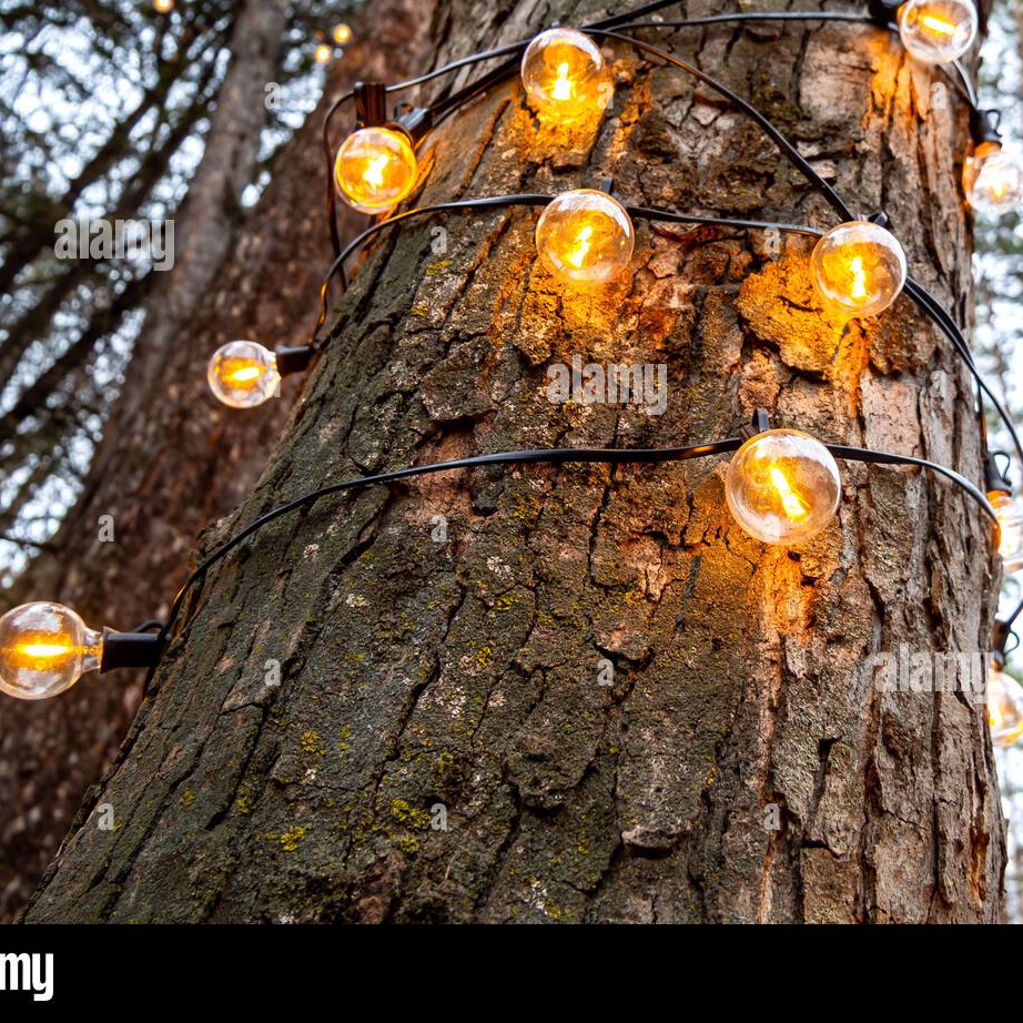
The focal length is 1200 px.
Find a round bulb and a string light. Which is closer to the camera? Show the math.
Round bulb: pixel (783, 487), depth ≈ 41.2 cm
String light: pixel (573, 252), depth ≈ 46.3 cm
Compare the depths: 41.2 < 46.3
Closer: round bulb
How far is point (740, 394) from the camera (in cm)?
45.8
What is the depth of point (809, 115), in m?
0.535
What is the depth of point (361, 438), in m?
0.458
